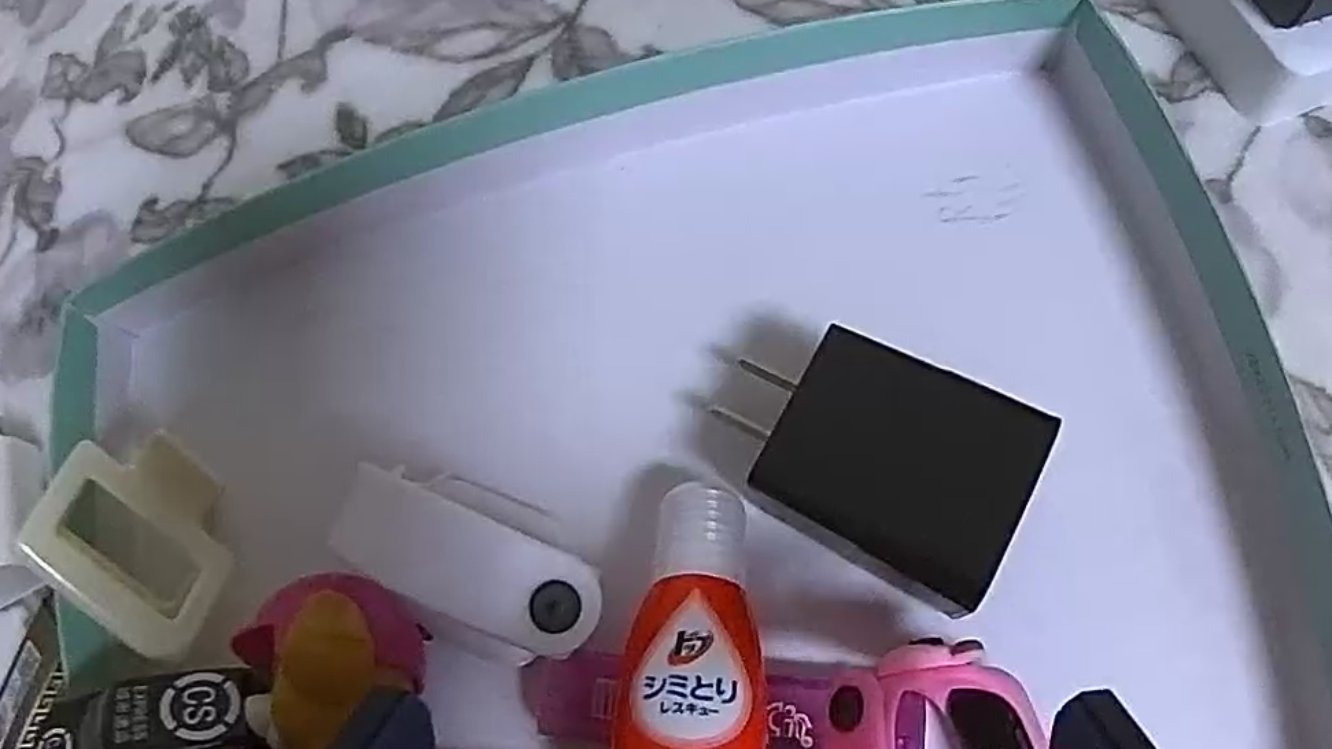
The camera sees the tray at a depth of 20 centimeters.
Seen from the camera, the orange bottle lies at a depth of 15 centimeters.
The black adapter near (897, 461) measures 5 centimeters across.
